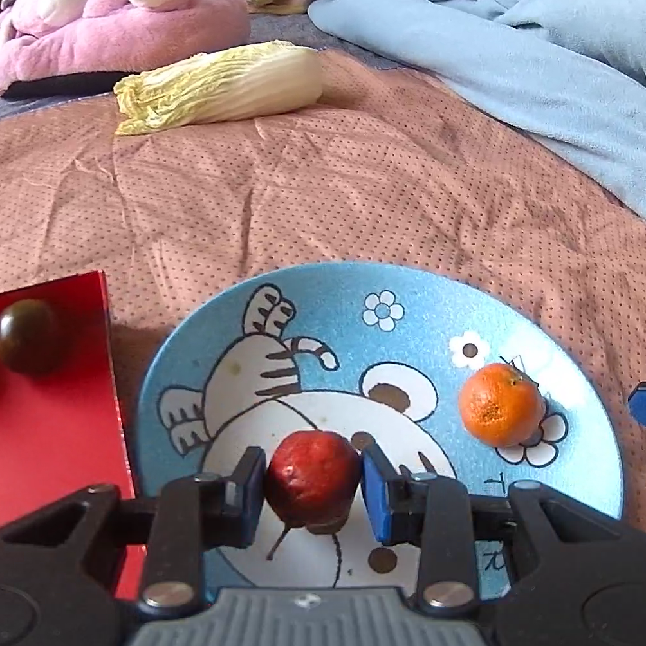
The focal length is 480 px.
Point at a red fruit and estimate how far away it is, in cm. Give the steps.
Position in the image: (314, 468)
Opposite edges: (313, 430), (313, 527)
Apparent size = 527 - 430 = 97 px
Actual size ≈ 2.8 cm
Depth = focal length * actual size / apparent size = 480 * 2.8 / 97 = 13.9 cm
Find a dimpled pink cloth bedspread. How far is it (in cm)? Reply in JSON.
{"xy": [393, 169], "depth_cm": 36.5}
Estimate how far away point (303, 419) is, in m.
0.211
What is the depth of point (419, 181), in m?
0.358
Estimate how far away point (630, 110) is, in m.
0.359
